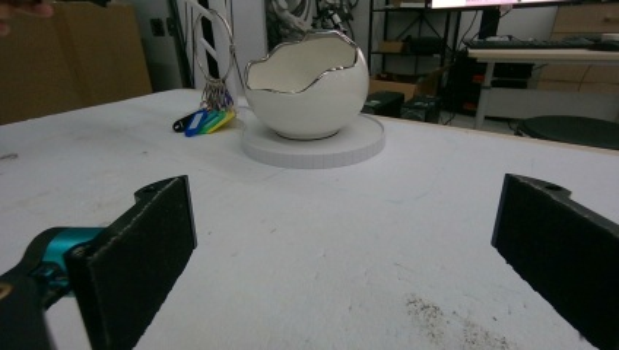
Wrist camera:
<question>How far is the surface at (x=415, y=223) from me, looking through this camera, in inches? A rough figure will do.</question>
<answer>8 in</answer>
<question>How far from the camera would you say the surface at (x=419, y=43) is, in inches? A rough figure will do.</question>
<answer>101 in</answer>
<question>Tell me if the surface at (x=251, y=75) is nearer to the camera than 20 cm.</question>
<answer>No</answer>
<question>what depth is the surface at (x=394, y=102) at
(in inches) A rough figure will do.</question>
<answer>59 in</answer>
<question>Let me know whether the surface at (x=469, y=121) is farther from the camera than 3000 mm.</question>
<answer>No</answer>
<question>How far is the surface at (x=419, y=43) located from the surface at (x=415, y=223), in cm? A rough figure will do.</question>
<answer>273 cm</answer>
